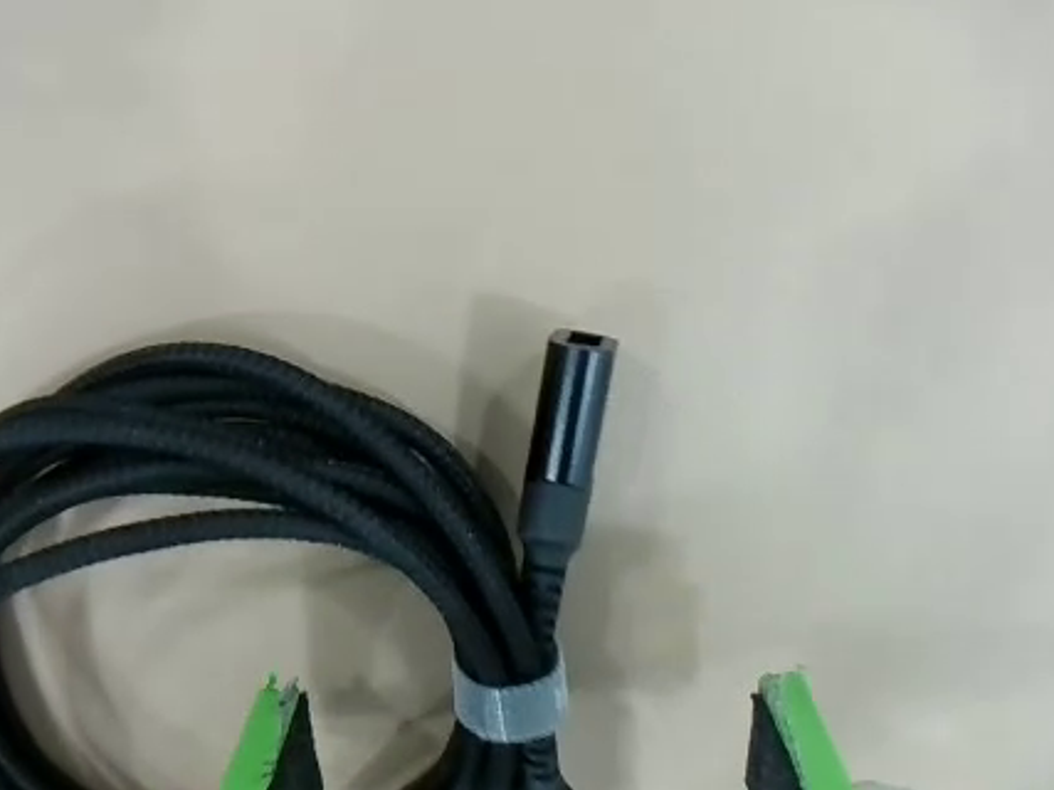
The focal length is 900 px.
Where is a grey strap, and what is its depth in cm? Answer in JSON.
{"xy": [522, 712], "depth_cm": 14.0}
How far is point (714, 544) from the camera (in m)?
0.163
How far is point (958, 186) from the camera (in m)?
0.150
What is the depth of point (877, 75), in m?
0.141
